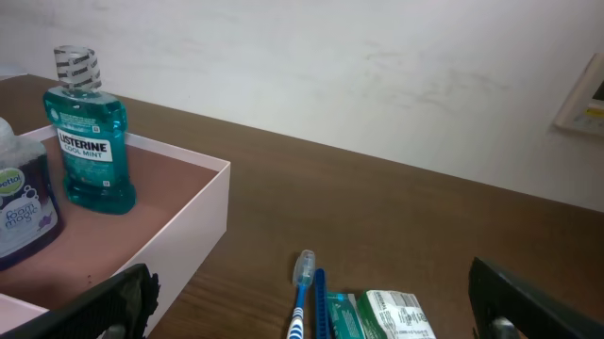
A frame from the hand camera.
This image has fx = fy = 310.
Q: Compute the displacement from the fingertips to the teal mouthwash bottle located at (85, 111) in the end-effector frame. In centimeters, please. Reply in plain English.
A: I'd say 20.2 cm left, 0.2 cm up and 20.7 cm forward.
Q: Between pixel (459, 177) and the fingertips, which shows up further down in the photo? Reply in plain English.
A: The fingertips are further down in the photo.
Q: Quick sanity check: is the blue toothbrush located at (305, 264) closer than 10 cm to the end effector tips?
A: Nope.
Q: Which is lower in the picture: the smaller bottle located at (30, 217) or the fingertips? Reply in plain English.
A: The fingertips are lower in the picture.
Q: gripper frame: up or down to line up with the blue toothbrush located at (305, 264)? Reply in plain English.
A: In the gripper's own frame, the vertical direction toward the blue toothbrush located at (305, 264) is down.
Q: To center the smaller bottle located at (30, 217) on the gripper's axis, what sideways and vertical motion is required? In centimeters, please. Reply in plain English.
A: To line the gripper up with the smaller bottle located at (30, 217) in its own frame, it should move 24.0 cm left and 8.0 cm down.
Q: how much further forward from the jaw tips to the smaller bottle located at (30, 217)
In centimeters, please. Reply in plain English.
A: Close to 15.4 cm.
